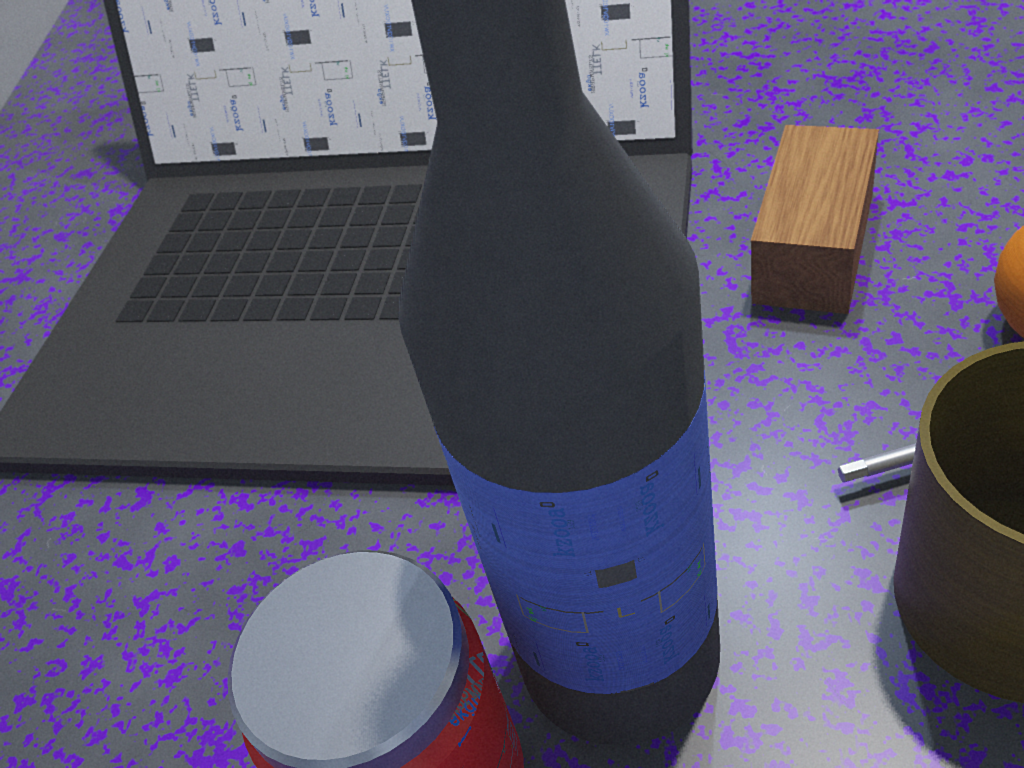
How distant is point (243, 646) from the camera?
12.10 inches

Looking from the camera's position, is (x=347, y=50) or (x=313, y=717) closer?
(x=313, y=717)

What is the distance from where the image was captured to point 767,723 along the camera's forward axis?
1.198 feet

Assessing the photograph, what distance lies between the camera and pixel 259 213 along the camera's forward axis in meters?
0.61

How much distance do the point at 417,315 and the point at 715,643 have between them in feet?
0.61

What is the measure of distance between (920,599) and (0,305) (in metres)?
0.53

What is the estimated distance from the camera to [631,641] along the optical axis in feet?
1.04

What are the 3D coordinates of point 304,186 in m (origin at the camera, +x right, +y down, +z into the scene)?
(-0.124, -0.118, 0.622)

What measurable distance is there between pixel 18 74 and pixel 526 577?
90.95 inches

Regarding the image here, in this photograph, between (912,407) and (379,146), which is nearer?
(912,407)

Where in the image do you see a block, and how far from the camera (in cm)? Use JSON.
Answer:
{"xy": [814, 218], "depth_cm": 48.1}

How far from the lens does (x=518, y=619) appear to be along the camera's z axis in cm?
32.6

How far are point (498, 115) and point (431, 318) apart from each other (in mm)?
54

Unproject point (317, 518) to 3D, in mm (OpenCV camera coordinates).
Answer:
(-87, 60, 463)

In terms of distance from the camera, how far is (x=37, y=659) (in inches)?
17.23

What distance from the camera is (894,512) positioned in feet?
1.36

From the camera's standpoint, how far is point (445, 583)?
0.43 m
